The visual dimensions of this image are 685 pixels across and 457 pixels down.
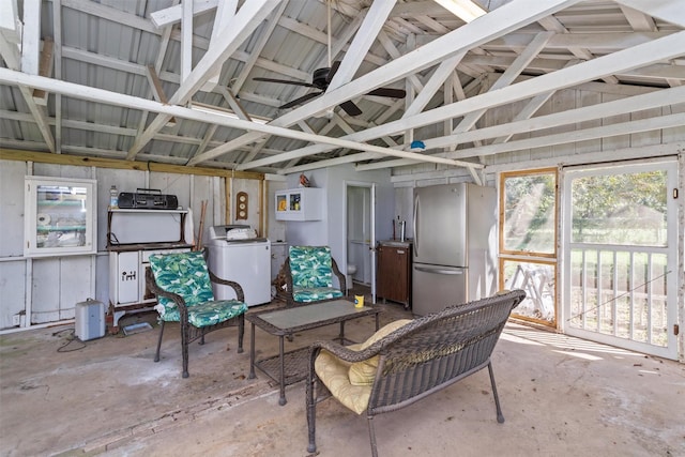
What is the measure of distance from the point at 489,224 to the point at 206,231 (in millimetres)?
4404

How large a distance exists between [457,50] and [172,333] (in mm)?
4069

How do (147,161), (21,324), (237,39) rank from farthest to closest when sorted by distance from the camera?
(147,161)
(21,324)
(237,39)

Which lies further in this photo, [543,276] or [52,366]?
[543,276]

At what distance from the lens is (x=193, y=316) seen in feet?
9.85

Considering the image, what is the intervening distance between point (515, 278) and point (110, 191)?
223 inches

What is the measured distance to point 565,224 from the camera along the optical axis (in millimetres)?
4012

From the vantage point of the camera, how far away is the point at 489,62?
357 cm

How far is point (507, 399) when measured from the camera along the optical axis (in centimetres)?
256

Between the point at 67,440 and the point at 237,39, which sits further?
the point at 67,440

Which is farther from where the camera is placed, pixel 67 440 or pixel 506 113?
pixel 506 113

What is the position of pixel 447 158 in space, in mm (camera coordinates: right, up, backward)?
(1375, 908, -4340)

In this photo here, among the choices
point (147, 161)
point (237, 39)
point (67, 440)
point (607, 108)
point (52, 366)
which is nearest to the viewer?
point (237, 39)

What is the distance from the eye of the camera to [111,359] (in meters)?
3.25

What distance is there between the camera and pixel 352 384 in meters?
1.85

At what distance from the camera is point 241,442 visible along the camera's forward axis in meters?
2.04

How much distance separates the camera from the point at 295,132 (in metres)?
3.14

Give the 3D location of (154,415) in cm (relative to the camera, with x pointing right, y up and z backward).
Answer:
(-130, -130, -231)

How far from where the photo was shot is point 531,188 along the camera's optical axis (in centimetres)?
436

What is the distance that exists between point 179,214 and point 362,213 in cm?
351

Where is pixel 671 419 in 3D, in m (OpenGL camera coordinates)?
(2.29, -1.33, -2.32)

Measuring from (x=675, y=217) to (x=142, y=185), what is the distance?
6514 mm

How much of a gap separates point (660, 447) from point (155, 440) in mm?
3092
